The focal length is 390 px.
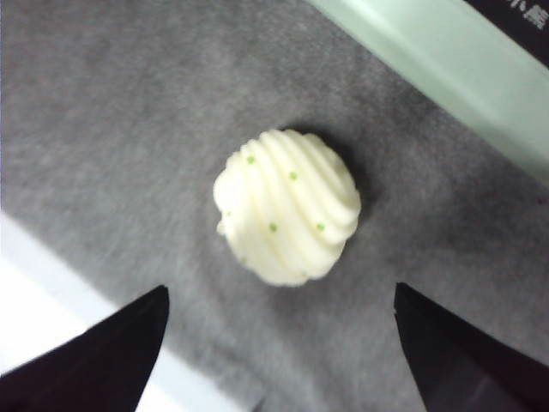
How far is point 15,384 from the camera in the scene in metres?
0.071

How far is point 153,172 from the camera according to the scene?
167 millimetres

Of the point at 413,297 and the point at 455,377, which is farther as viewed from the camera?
the point at 413,297

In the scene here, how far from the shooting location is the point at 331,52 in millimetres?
153

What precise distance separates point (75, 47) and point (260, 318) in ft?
0.459

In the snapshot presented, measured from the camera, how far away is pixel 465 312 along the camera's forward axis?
15.6 centimetres

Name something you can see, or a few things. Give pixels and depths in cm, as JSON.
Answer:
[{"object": "pleated bun", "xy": [287, 207], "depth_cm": 13.2}, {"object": "grey tabletop", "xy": [104, 129], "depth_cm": 16.8}]

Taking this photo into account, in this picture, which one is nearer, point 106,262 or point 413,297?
point 413,297

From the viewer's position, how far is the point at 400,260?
15.8 centimetres

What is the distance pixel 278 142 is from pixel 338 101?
35 mm

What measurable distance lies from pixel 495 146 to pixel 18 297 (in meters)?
0.207

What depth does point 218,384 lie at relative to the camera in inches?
6.85

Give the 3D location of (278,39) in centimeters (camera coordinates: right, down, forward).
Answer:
(-0.1, -6.6, 15.5)

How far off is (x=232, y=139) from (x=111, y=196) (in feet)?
0.196

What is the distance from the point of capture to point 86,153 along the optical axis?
170mm

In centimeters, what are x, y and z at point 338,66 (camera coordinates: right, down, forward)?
(2.2, -5.5, 15.3)

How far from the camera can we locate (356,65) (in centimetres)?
15.2

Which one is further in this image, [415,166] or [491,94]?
[415,166]
